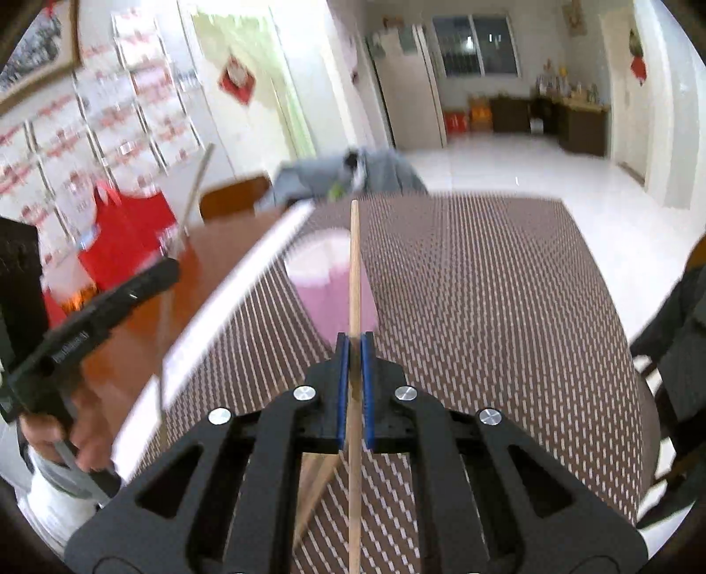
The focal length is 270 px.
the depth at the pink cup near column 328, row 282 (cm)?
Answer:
24.8
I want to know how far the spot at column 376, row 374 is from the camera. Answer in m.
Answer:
0.099
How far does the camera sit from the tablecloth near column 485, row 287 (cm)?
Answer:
32.7
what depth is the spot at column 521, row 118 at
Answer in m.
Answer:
2.960
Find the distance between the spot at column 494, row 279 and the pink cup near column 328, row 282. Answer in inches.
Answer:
9.1
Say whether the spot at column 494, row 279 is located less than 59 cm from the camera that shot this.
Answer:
yes
